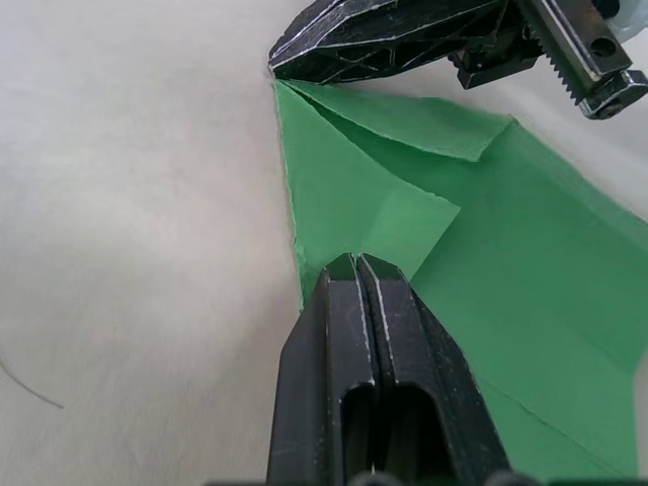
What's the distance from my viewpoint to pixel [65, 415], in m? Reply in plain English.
Maybe 0.075 m.

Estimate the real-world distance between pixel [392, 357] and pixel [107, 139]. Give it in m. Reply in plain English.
Somewhere around 0.092 m.

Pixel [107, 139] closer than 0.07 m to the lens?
No

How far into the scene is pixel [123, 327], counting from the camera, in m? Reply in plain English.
Looks like 0.084 m.

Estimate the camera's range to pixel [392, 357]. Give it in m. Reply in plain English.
0.060 m from the camera.

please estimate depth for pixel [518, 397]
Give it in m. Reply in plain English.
0.102 m from the camera.

